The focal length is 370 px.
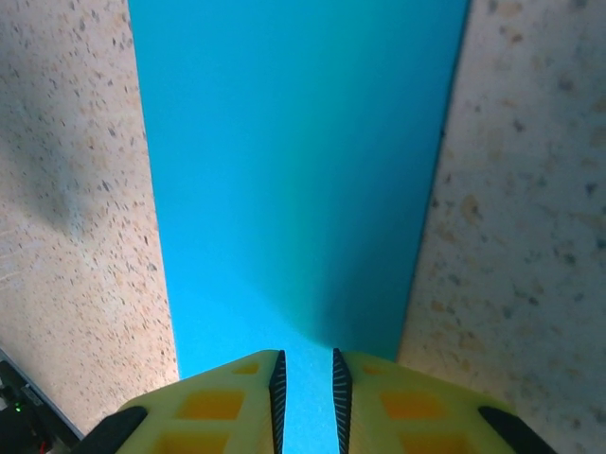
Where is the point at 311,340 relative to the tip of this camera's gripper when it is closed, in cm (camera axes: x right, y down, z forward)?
(0.1, -0.2, 1.6)

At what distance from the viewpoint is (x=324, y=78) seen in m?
0.08

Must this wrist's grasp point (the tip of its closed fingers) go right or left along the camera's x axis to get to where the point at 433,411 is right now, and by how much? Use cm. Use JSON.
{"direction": "right", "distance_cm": 2.1}

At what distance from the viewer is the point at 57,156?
17.0 centimetres

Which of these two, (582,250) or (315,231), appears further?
(315,231)

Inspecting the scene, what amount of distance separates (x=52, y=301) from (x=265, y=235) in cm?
22.3

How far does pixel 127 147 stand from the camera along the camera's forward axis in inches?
5.21

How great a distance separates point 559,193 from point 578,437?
1.96 inches

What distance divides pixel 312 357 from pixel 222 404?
0.158 feet

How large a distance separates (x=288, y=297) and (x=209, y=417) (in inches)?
1.88

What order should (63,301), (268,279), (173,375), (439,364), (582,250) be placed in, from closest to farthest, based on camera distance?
1. (582,250)
2. (439,364)
3. (268,279)
4. (173,375)
5. (63,301)

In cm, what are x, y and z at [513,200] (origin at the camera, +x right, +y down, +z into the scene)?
(3.7, -0.5, 6.5)

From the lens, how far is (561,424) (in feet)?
0.24

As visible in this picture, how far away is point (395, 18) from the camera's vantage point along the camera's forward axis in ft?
0.22

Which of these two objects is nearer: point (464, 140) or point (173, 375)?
point (464, 140)

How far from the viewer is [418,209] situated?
7.6cm

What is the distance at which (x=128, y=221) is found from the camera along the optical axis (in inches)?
5.92

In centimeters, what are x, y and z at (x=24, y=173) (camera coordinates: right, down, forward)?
(-15.5, -3.2, 20.3)

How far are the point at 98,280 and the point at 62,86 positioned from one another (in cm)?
9.5

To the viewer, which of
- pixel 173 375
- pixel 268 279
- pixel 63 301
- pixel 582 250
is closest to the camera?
pixel 582 250

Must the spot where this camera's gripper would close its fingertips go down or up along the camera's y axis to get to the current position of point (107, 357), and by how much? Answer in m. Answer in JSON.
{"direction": "down", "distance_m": 0.043}

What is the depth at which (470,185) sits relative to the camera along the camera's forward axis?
0.07 meters

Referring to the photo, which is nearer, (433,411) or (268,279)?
(433,411)

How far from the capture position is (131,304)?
176 mm

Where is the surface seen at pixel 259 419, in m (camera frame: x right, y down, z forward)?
(-0.007, 0.031, 0.060)

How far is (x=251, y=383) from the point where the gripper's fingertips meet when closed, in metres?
0.03

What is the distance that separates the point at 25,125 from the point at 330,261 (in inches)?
6.99
